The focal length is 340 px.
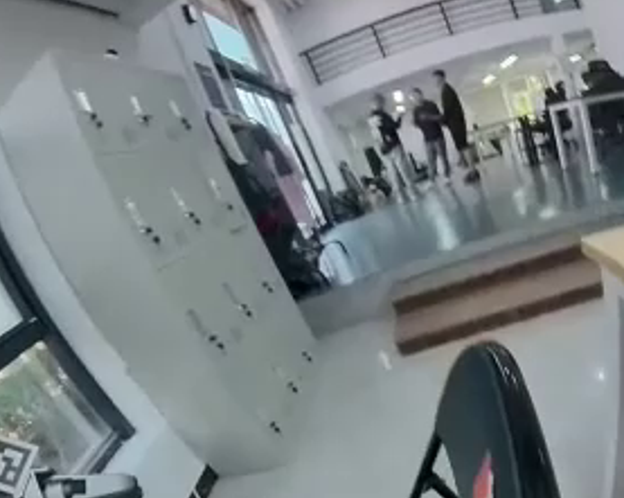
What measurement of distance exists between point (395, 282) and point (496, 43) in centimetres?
611.2

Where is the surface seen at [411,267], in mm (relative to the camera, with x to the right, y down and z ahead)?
(658, 107, 2243)

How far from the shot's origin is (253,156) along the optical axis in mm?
2707

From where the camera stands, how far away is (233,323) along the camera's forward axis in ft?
4.839

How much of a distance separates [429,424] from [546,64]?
720.7 centimetres

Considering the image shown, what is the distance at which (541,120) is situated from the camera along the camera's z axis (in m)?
4.456

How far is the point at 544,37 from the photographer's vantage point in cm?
538.7

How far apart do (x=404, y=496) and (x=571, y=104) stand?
348.3 cm

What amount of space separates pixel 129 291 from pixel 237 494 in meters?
0.959

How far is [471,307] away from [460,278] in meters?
0.234

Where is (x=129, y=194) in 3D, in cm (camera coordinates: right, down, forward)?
(-64.8, -21.0, 123.8)

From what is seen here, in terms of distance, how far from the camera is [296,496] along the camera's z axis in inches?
43.99

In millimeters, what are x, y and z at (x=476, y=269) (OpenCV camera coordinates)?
(971, 89, 1889)

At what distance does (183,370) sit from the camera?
1.292 meters

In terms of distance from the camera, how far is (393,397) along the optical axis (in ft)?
4.699

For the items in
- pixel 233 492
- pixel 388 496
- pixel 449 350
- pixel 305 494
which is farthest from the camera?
pixel 449 350

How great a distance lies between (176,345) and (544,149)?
539.9cm

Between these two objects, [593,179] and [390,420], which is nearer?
[390,420]

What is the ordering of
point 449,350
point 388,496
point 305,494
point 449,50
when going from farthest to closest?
point 449,50 > point 449,350 > point 305,494 > point 388,496

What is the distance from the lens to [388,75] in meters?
6.366

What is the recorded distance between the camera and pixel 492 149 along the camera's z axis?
5162 millimetres

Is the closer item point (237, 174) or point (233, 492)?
point (233, 492)
